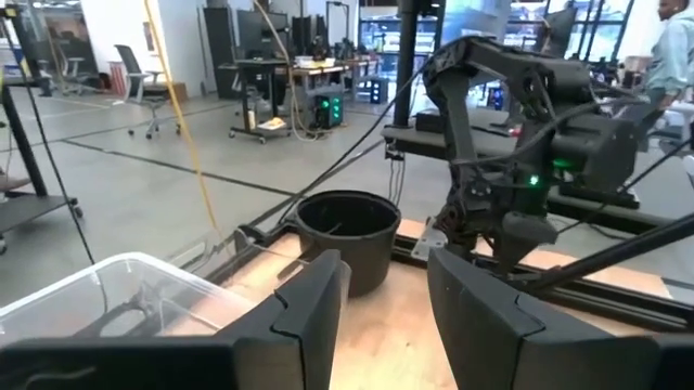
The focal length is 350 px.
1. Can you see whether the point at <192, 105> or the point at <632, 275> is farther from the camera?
The point at <192, 105>
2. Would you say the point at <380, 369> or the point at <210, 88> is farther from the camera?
The point at <210, 88>
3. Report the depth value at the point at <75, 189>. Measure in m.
Around 2.93 m
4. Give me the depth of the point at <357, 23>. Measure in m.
Around 5.15 m
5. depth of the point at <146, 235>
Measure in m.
Around 2.30 m
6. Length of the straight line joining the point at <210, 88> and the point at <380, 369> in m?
Around 6.37 m
